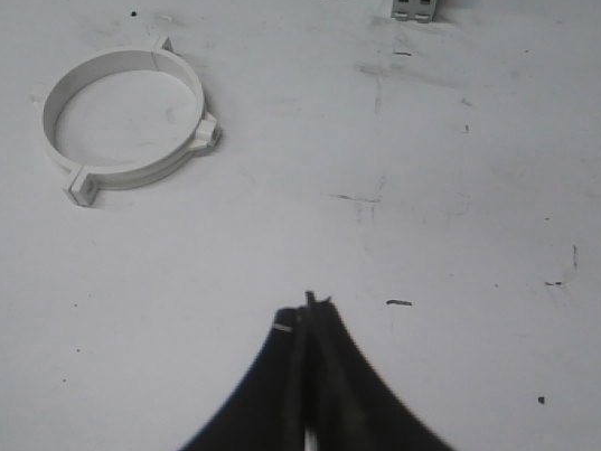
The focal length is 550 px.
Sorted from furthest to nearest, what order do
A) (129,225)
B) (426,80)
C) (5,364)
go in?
(426,80), (129,225), (5,364)

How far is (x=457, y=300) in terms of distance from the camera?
345mm

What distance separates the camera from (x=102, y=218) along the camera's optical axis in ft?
1.242

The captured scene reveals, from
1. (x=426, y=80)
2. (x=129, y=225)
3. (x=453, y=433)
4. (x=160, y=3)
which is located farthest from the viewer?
(x=160, y=3)

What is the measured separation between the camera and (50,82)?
0.411m

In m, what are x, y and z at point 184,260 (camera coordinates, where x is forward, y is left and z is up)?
(0.362, 0.076, -0.023)

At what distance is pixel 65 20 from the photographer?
0.471 m

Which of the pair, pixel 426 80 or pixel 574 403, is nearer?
pixel 574 403

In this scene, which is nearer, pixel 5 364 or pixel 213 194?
pixel 5 364

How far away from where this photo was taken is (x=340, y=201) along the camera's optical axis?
1.250 feet

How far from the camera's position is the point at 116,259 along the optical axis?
1.192ft

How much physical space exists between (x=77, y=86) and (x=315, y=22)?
20.1cm

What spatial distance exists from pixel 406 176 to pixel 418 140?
33 mm

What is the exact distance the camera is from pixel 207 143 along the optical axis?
0.395m

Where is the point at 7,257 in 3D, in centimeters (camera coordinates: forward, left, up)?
(36.5, 19.2, -2.1)

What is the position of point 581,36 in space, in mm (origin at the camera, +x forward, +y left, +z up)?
(452, -231, 156)

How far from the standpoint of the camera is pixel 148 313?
34.6 cm

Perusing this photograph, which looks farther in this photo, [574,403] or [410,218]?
[410,218]

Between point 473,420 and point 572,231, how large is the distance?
0.144 metres

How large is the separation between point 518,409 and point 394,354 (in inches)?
2.85

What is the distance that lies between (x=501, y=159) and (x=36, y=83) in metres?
0.364

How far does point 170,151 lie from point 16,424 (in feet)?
0.614

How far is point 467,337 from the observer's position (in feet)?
1.098
